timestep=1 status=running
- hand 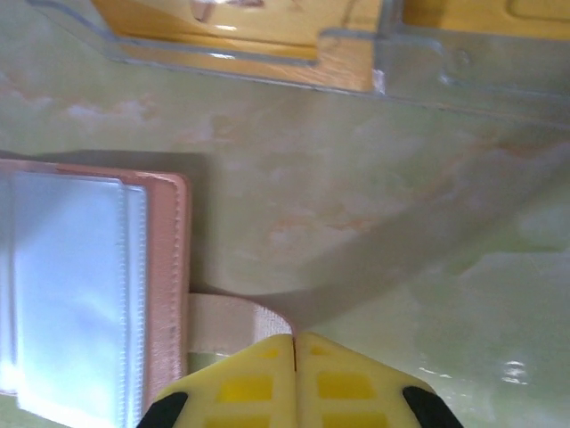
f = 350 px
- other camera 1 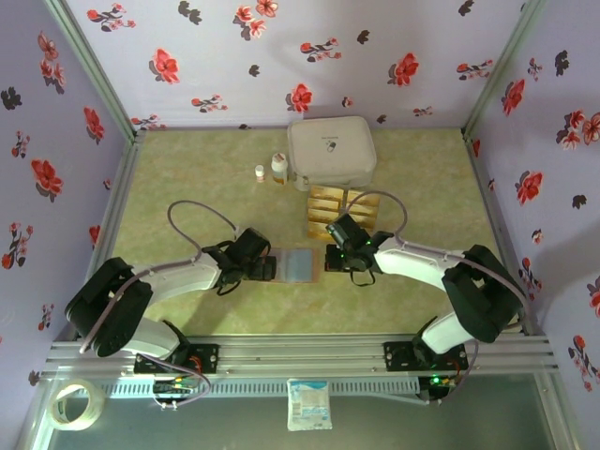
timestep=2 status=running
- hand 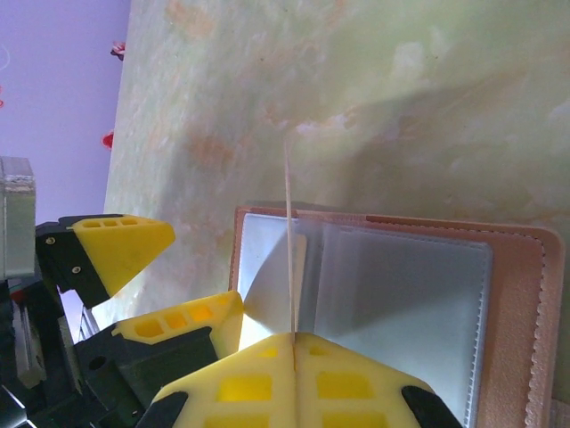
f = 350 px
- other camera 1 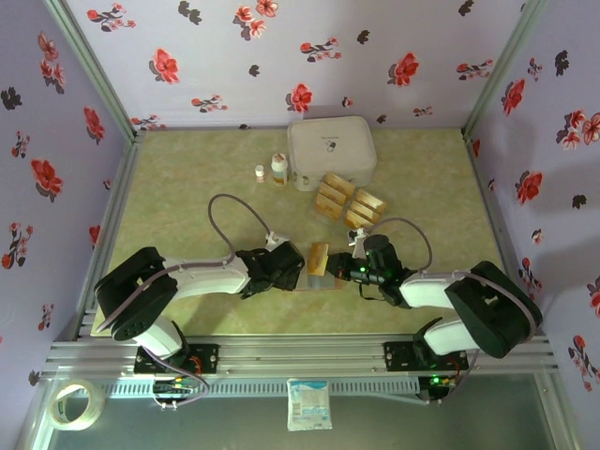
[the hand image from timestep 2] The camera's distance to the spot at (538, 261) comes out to 9 cm.
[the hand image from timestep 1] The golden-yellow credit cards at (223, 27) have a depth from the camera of 9 cm.
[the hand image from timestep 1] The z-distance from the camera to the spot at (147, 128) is 12 cm.
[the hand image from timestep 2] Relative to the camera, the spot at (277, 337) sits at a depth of 9 cm.
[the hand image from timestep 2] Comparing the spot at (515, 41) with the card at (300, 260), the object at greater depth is the card at (300, 260).
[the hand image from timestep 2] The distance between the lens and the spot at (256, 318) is 18 cm.
